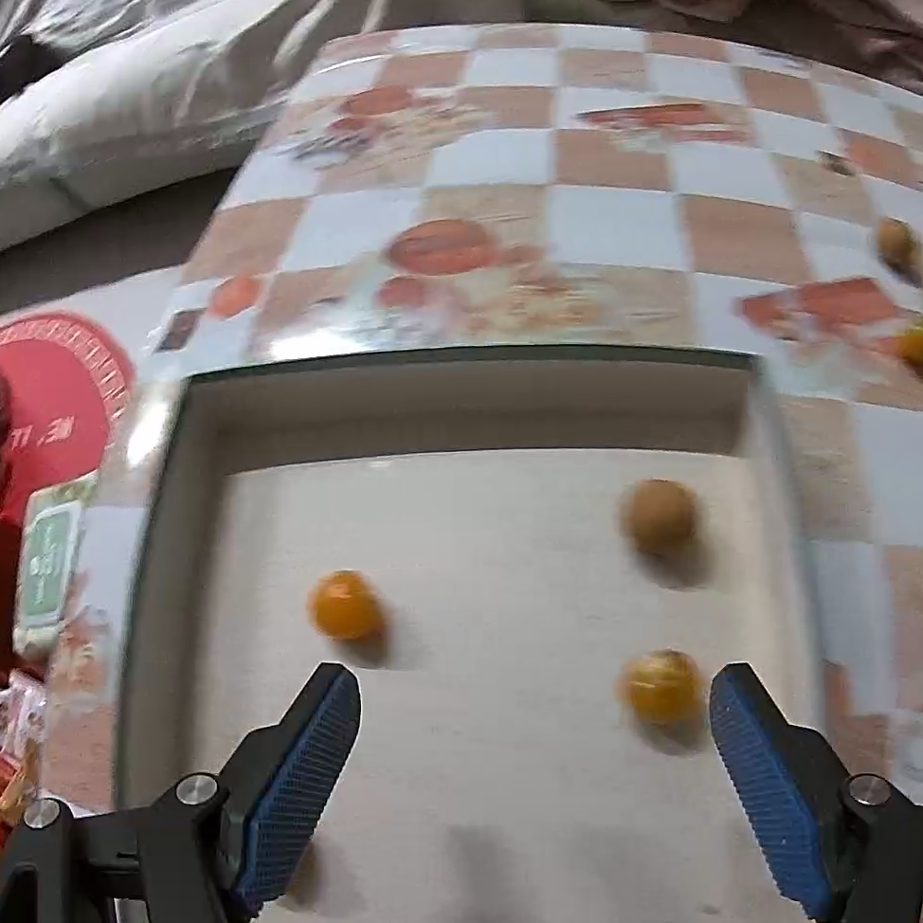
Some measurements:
Question: I'd like the distance from the camera to the small yellow fruit at (658, 684). I need it in inches. Roughly is fine.
Answer: 6

Question: the brown fruit at (658, 509), width
I need it in inches. Roughly is fine.
Answer: 1

